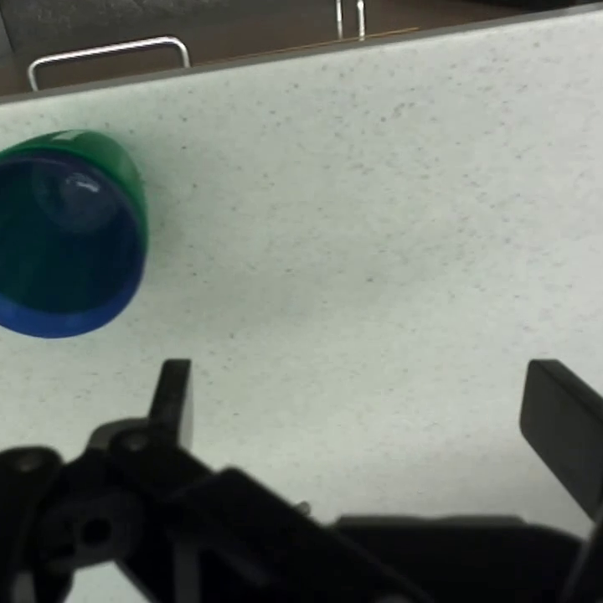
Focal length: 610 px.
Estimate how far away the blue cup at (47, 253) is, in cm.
26.4
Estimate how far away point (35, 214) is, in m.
0.322
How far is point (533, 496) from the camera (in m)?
0.451
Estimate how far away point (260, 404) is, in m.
0.403
